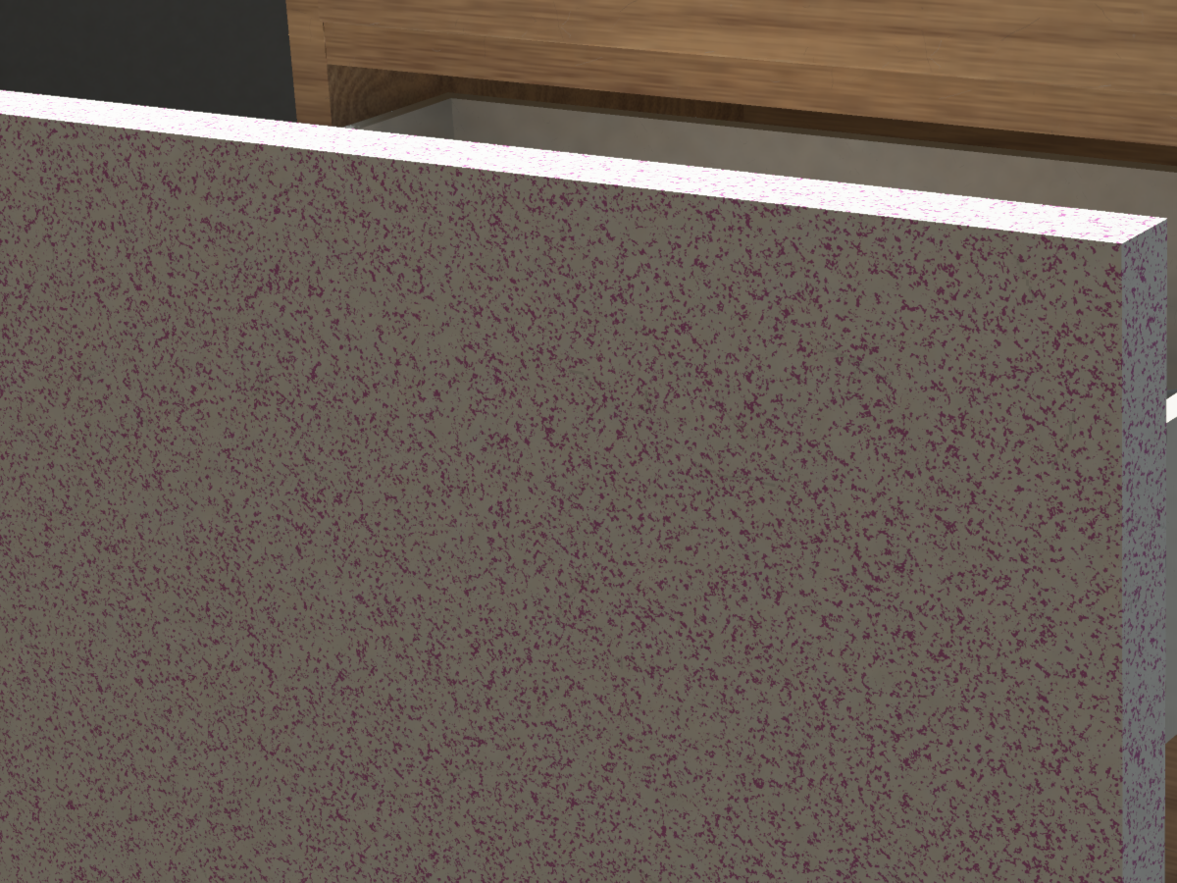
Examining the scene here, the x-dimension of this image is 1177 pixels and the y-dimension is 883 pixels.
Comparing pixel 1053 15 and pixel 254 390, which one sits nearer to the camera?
pixel 254 390

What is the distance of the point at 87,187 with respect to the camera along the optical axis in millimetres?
727

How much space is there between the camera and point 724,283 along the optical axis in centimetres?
62.2

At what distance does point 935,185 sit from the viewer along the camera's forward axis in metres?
1.03

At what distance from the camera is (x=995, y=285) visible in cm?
58.3

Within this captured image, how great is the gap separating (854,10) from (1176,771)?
0.27 metres

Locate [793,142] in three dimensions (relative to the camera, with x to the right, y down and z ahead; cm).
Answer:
(7.4, -10.7, 106.4)

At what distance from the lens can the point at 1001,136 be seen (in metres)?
1.28

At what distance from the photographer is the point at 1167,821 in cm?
98.2

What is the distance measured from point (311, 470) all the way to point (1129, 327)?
0.22 metres

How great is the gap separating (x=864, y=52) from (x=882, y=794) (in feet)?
1.26

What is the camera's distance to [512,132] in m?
1.14

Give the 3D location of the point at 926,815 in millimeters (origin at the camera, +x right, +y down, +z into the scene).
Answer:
(72, 80, 633)

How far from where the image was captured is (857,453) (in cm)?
61.5

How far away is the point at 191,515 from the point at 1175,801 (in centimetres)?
39.0

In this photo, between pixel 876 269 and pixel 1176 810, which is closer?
pixel 876 269

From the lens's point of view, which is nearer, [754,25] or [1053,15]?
[1053,15]

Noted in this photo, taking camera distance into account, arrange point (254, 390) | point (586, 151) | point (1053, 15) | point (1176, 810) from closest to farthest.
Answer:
point (254, 390)
point (1053, 15)
point (1176, 810)
point (586, 151)

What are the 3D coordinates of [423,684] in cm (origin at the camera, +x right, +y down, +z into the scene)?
(-4.0, 5.8, 71.1)

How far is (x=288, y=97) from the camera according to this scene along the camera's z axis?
4.49 meters

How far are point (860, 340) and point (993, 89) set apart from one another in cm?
36.6

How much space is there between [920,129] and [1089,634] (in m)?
0.73

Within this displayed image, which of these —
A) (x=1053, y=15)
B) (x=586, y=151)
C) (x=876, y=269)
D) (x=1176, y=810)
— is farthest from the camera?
(x=586, y=151)
